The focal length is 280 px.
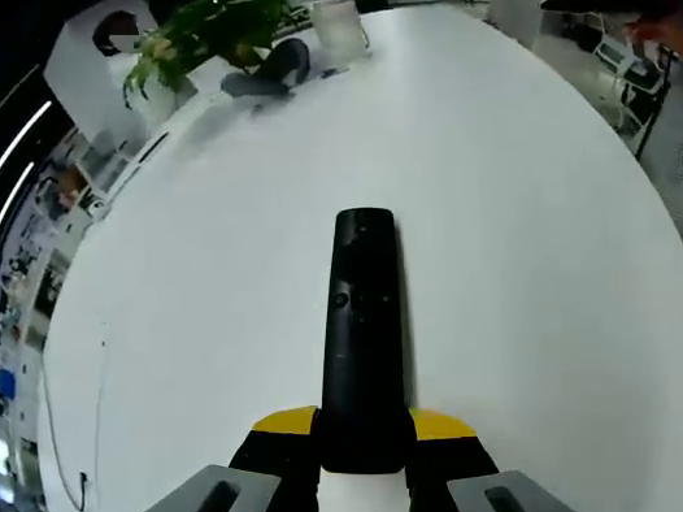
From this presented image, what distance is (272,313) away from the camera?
181 millimetres

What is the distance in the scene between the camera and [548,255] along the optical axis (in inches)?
5.41

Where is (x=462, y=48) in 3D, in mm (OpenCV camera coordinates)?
(206, -382, 357)

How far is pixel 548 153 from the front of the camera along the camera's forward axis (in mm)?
178

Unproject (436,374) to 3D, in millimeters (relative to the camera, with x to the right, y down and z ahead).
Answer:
(49, 62, 127)

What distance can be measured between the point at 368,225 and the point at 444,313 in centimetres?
6.7

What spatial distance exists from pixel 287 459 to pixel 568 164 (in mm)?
273

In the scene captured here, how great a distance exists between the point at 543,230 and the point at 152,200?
519mm

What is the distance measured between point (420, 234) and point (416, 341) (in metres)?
0.072

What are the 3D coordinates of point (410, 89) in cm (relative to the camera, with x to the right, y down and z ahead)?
(8.3, -21.4, 29.6)

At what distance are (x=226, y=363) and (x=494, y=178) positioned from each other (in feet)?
0.788

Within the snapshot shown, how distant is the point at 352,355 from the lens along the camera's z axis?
11.9cm

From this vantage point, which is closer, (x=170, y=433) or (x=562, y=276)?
(x=562, y=276)

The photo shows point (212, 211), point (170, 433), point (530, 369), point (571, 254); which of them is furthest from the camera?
point (212, 211)

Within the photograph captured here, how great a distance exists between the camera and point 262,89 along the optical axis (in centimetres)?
35.8

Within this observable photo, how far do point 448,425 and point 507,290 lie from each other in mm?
92

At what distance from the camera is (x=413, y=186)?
20.1 cm

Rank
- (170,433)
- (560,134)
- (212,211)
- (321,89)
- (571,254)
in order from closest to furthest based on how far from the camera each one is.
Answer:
(571,254) → (170,433) → (560,134) → (212,211) → (321,89)

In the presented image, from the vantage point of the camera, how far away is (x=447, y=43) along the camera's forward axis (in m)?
0.387

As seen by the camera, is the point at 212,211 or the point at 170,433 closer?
the point at 170,433

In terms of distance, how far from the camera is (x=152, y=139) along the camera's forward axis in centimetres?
69.2

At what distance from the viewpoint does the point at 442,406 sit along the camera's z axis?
0.385 ft

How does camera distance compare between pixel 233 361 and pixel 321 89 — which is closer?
pixel 233 361
